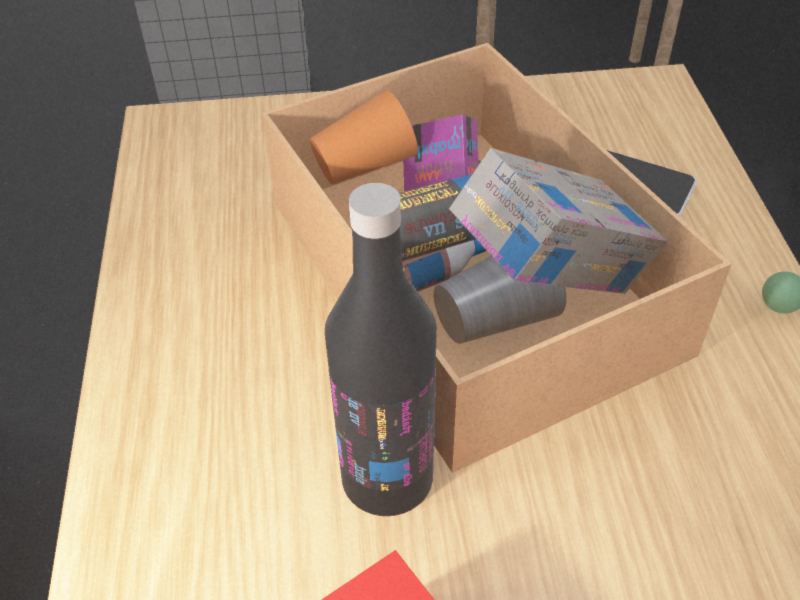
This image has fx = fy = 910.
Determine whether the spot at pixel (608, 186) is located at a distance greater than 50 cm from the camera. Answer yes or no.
Yes
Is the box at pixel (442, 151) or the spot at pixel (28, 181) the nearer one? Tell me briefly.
The box at pixel (442, 151).
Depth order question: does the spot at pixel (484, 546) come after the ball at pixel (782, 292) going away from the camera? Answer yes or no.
No
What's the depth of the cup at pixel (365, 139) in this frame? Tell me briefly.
About 85 cm from the camera.
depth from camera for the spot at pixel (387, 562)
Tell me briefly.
That's 61 cm.
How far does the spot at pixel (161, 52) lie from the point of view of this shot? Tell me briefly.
That's 211 cm.
